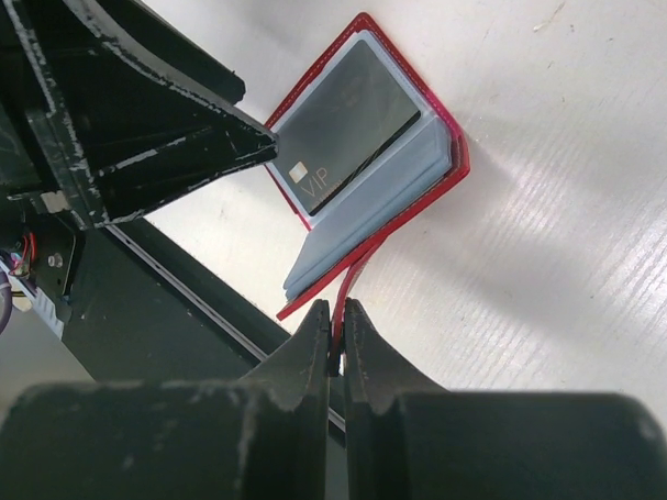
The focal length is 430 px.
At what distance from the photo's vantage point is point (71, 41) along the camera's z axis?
0.426 feet

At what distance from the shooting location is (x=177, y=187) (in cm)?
17.5

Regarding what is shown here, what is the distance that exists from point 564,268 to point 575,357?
4.1cm

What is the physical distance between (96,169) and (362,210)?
103mm

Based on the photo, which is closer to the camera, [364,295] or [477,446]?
[477,446]

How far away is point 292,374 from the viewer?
0.083 meters

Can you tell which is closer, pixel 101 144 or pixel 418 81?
pixel 101 144

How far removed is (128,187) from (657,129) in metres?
0.212

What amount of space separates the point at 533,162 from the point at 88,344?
392 mm

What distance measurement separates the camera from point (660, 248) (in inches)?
6.80

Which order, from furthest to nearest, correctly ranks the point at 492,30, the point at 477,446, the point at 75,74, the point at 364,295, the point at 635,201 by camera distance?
the point at 364,295 > the point at 492,30 > the point at 635,201 > the point at 75,74 > the point at 477,446

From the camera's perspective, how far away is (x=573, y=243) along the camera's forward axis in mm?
189

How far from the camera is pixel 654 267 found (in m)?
0.174

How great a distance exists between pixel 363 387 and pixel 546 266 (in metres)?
0.154

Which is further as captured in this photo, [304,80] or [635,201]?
[304,80]

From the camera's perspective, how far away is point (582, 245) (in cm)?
18.7

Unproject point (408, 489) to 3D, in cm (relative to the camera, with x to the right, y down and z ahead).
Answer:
(0.5, 1.7, 3.0)

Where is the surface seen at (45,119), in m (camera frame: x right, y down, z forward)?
(-0.088, -0.040, 0.132)

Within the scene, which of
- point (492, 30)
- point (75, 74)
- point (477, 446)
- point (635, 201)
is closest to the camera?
point (477, 446)

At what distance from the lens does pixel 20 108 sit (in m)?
0.135

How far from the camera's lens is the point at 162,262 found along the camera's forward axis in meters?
0.341

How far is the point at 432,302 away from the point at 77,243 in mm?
323

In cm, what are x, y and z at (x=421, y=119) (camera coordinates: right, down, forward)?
(4.4, -6.5, 21.5)
